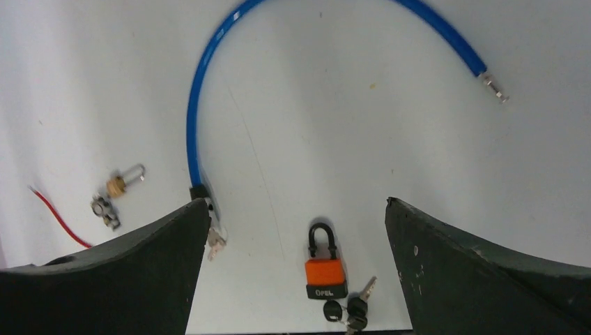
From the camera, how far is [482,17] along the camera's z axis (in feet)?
0.886

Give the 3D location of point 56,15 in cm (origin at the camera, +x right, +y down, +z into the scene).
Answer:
(-40.4, -25.6, 49.8)

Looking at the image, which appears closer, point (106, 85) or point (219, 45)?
point (219, 45)

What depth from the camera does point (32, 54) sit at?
0.534 meters

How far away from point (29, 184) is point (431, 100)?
0.719m

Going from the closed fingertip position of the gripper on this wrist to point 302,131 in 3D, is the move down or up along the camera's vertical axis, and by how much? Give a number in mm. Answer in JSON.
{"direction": "up", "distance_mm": 60}

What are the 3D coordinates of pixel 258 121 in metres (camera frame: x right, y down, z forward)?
(-0.048, -0.058, 0.370)

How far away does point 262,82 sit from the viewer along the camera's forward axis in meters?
0.362

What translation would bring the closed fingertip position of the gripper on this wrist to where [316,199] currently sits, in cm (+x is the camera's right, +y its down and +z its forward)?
(2.2, 1.8, 20.1)

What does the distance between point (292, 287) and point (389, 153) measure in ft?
0.672

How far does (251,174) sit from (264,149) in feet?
0.126

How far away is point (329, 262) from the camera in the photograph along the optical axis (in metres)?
0.336

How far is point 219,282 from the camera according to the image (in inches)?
16.56

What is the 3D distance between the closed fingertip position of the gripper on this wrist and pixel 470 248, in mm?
82

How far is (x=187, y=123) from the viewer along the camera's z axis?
0.401 metres

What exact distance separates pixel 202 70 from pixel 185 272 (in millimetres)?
328

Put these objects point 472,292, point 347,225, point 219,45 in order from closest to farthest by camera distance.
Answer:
point 472,292 < point 347,225 < point 219,45

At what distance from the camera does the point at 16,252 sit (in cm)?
62.1

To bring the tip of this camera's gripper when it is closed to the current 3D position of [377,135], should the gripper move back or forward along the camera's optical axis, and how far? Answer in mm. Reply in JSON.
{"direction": "forward", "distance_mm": 167}

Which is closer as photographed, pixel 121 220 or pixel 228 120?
pixel 228 120

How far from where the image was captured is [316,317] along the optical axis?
368mm

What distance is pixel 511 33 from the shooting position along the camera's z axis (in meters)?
0.264

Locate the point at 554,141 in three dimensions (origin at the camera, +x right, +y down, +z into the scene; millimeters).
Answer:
(225, -24, 260)

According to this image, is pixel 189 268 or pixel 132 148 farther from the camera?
pixel 132 148

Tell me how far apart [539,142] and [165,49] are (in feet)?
1.476

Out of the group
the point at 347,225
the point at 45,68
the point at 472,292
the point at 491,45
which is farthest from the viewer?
the point at 45,68
